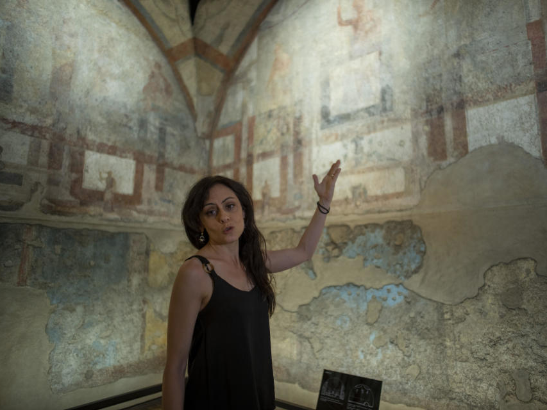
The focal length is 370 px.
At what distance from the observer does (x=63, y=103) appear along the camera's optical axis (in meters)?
3.73

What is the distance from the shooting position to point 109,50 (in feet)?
13.7

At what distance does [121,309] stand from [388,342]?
2652mm

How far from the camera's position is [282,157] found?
4.15 meters

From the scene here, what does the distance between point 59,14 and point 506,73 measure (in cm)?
416

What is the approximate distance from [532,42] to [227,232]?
2804mm

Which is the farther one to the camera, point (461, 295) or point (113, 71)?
point (113, 71)

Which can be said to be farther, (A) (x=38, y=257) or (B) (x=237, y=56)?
(B) (x=237, y=56)

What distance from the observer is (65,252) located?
3549 mm

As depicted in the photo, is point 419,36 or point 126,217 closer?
point 419,36

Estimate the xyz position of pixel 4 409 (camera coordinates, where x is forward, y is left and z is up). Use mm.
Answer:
(3041, 2160, -1641)

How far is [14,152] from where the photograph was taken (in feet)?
11.0

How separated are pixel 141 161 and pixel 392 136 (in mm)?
2769

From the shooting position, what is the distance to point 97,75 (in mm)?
4018

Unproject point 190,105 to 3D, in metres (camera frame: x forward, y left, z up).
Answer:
(4.94, 1.09, 1.32)

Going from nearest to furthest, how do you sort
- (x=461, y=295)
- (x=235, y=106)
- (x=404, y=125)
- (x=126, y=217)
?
(x=461, y=295) → (x=404, y=125) → (x=126, y=217) → (x=235, y=106)

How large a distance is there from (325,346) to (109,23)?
4136mm

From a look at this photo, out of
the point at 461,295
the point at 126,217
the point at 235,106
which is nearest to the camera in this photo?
the point at 461,295

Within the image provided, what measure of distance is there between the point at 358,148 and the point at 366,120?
276 millimetres

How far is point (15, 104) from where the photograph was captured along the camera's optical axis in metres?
3.41

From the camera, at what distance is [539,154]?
2625 millimetres

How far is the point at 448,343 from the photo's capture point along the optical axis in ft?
9.24

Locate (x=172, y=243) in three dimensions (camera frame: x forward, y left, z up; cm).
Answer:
(443, 120, -45)
